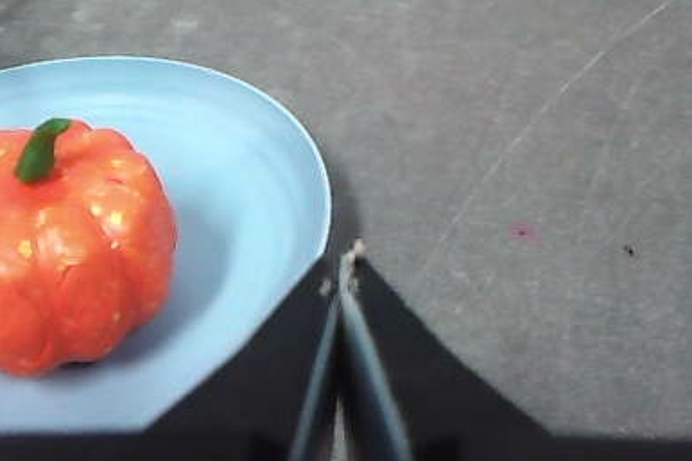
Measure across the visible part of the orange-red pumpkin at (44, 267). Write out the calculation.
Physical span: about 7.6 cm
Edges: (7, 130), (69, 361)
Span in pixels = sqrt((69 - 7)^2 + (361 - 130)^2) = 239 px
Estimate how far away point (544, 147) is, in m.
0.337
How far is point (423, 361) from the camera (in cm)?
9.3
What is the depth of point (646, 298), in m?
0.272
